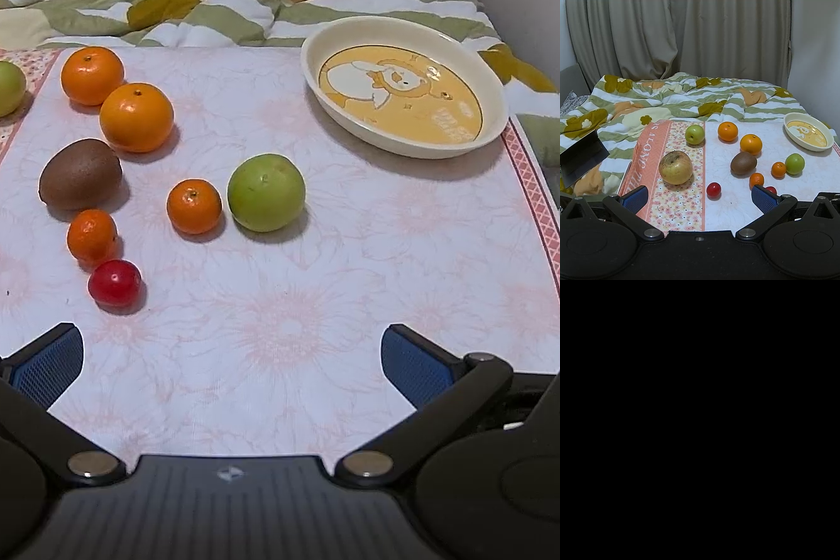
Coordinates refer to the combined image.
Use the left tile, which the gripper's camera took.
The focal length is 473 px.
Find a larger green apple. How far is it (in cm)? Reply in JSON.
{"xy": [266, 193], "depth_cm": 29.9}
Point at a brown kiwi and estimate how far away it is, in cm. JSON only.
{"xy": [81, 173], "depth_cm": 31.5}
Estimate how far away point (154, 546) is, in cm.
4.2
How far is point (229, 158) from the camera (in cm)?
36.8
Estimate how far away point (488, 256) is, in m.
0.311
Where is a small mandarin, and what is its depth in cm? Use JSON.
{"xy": [194, 206], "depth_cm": 30.8}
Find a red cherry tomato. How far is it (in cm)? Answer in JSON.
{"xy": [114, 283], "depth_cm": 27.6}
